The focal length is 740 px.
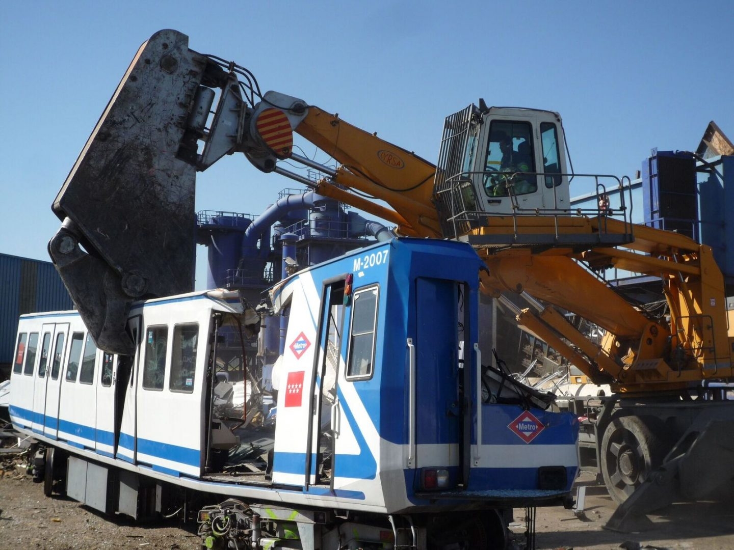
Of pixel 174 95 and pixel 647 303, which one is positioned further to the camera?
pixel 647 303

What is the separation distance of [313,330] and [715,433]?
6695 mm

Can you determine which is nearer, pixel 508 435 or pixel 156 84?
pixel 508 435

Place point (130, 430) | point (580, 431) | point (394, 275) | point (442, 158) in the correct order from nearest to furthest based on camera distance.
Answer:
1. point (394, 275)
2. point (130, 430)
3. point (442, 158)
4. point (580, 431)

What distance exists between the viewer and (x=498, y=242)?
32.8ft

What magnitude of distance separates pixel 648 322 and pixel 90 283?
8.55 metres

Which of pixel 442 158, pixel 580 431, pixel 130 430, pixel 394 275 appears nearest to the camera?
pixel 394 275

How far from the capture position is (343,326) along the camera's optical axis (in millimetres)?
6559

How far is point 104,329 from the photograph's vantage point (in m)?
10.2

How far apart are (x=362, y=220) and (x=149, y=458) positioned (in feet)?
86.8

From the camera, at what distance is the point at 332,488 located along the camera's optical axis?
6.17 meters

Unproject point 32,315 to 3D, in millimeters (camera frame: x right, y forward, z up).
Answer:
(-6531, 14531, -801)

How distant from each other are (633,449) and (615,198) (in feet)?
21.1

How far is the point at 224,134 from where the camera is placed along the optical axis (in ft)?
35.3

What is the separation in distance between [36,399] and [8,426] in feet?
17.8

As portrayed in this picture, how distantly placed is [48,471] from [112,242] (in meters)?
4.86

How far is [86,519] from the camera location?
436 inches

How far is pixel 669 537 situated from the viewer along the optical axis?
9547mm

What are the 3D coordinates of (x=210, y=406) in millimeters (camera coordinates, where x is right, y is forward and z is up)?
(-1705, 8125, -1438)

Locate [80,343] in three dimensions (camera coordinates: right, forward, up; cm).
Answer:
(-456, 1185, -109)

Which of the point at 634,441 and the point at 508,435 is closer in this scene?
the point at 508,435

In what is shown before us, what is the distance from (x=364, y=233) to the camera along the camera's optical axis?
114 ft

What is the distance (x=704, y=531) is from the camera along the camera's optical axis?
32.4 ft
